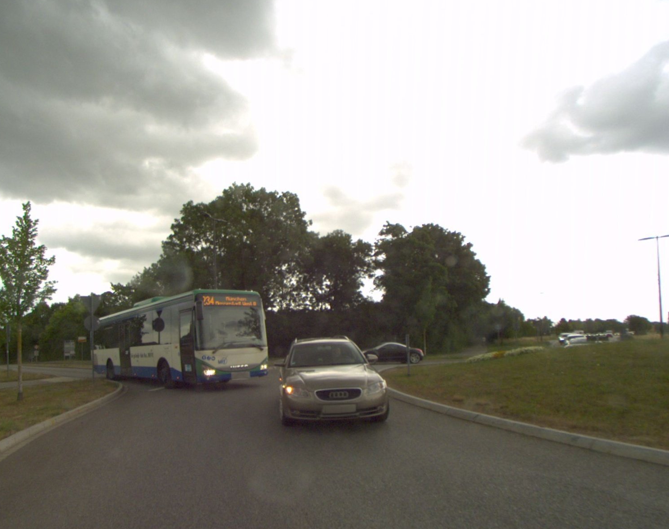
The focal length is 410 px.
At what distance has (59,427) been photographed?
272 inches

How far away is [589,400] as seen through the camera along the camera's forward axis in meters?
7.64

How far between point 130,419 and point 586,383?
371 inches

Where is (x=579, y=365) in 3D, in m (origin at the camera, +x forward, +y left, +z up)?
(10.77, -5.85, -2.52)

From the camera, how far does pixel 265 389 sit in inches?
488

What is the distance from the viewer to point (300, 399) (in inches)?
251

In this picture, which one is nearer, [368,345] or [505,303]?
[368,345]

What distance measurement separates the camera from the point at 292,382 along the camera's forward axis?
6.82 metres

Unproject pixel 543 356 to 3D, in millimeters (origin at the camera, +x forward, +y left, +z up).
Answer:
(13497, -6281, -2908)

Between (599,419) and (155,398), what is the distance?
33.4 ft

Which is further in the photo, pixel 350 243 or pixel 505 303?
pixel 505 303

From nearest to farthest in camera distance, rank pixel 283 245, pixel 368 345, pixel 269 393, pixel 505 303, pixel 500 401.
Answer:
pixel 500 401 → pixel 269 393 → pixel 368 345 → pixel 283 245 → pixel 505 303

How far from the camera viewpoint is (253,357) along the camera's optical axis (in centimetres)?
1194

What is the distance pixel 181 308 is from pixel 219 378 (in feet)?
8.04

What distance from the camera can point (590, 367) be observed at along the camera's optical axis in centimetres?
1018

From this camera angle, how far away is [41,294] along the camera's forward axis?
9.83 m

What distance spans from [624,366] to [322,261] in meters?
33.5

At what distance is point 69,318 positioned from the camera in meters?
62.6

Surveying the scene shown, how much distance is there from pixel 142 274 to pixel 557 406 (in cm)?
5406

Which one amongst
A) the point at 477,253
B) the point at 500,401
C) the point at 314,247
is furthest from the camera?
the point at 477,253

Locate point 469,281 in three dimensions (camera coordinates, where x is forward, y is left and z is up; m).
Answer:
(46.85, -13.90, -2.08)

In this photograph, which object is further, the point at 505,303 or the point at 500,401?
the point at 505,303

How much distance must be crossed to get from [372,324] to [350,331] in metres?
2.40
